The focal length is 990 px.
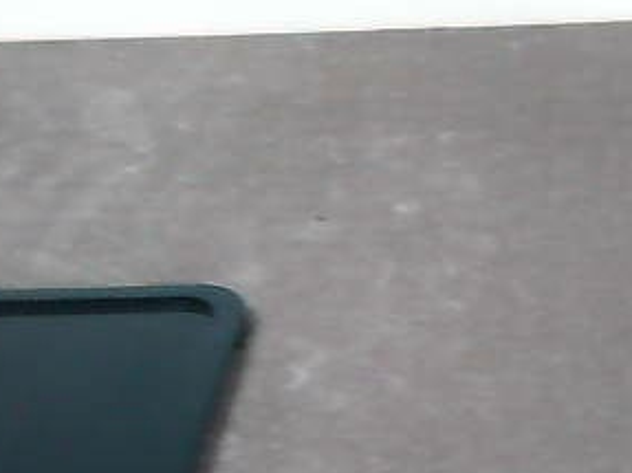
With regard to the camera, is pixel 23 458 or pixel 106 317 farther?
pixel 106 317

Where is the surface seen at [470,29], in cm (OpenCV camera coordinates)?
(10.5, -14.0, 68.6)

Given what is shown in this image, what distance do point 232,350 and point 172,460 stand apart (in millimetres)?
62

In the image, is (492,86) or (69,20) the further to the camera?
(69,20)

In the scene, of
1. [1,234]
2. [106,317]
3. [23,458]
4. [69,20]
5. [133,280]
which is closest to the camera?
[23,458]

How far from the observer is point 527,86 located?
23.12 inches

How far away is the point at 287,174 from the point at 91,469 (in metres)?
0.228

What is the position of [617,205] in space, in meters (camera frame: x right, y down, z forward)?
(0.137, -0.014, 0.448)

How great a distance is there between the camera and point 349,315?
1.273 ft

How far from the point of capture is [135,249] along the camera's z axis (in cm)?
45.4

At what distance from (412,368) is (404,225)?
0.364ft

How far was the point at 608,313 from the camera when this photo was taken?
1.219 ft

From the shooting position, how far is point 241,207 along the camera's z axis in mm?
482

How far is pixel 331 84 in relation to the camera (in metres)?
0.620

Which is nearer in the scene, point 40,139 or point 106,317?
point 106,317

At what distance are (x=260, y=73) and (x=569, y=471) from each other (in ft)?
1.338

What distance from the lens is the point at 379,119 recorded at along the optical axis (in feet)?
1.845

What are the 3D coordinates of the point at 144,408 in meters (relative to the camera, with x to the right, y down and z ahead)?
(-0.059, 0.060, 0.343)

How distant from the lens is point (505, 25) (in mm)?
682

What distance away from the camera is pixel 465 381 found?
342 millimetres

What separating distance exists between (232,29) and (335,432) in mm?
443

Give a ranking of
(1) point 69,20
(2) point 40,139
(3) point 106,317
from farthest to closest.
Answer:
(1) point 69,20 > (2) point 40,139 > (3) point 106,317

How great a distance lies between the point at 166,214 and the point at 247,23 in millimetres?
264
